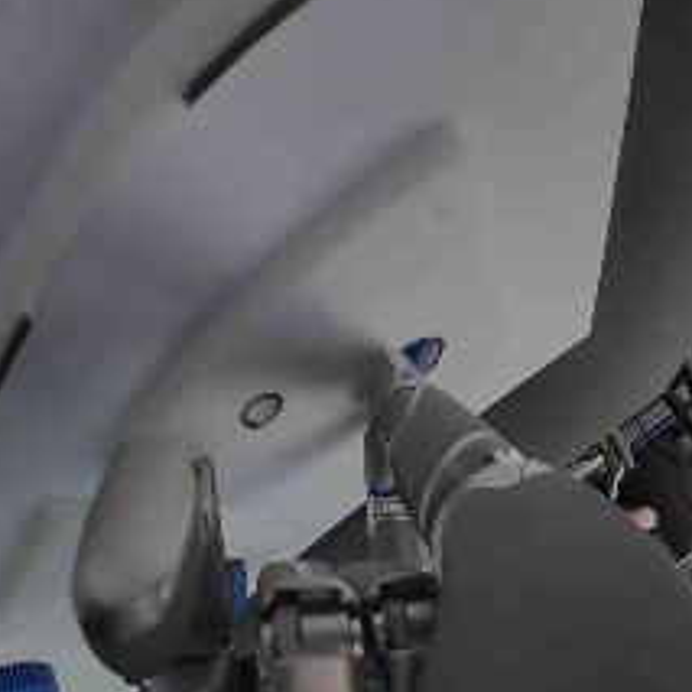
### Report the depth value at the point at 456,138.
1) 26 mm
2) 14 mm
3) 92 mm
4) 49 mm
3)

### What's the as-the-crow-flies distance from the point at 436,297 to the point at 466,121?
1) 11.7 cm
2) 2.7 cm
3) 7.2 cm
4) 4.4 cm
4)

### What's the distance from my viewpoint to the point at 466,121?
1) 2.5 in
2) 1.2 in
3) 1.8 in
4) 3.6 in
4)

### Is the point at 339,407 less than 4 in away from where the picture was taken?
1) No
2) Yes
1)

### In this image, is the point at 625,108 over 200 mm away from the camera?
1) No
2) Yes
1)

